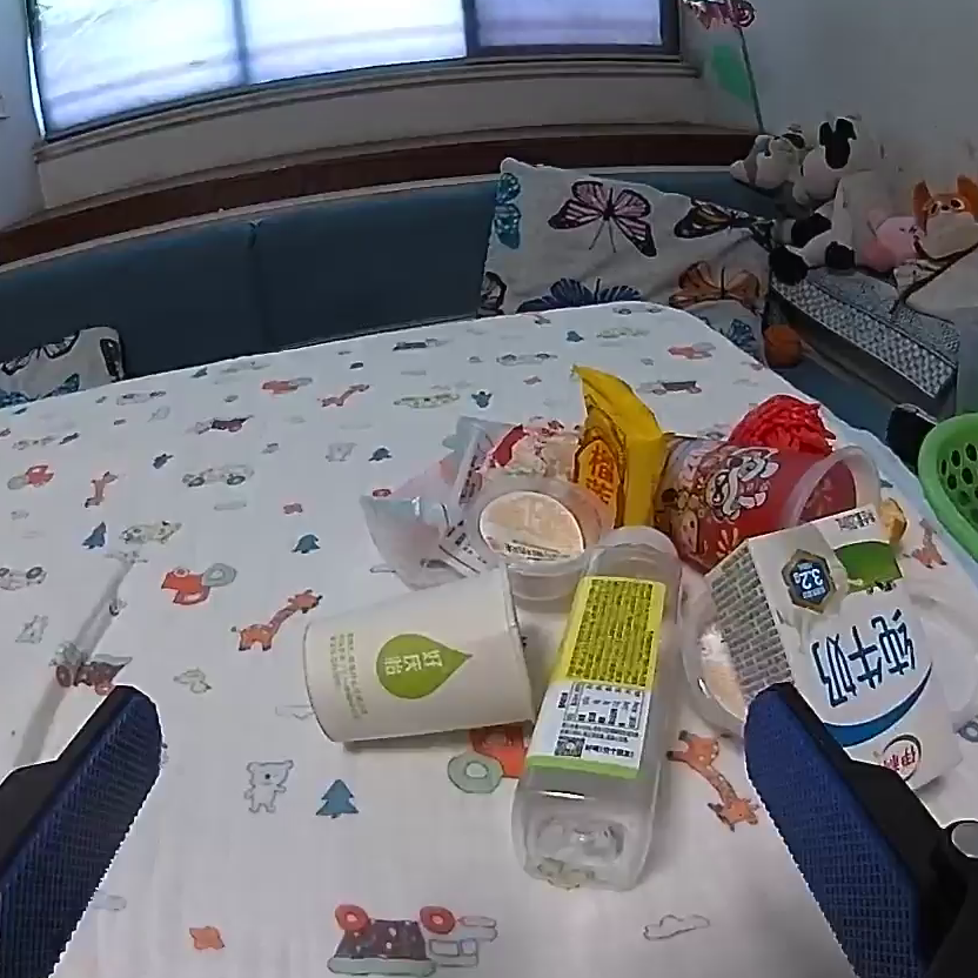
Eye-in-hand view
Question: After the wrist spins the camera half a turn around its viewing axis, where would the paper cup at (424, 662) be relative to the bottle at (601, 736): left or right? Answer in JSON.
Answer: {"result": "right"}

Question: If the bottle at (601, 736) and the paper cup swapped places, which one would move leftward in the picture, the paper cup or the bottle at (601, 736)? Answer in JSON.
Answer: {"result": "the bottle"}

